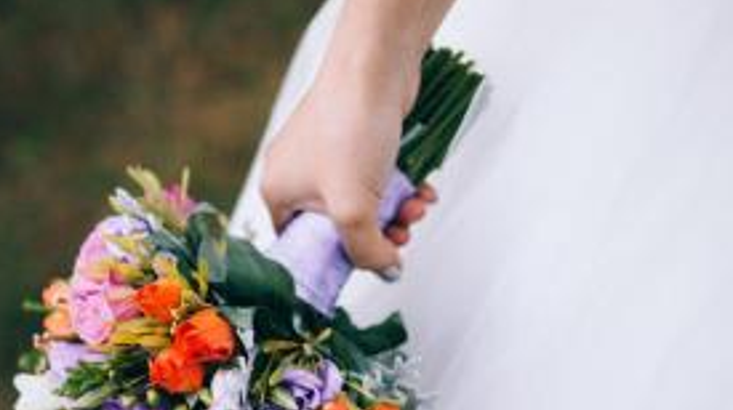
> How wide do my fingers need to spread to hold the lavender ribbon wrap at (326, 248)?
1.9 in
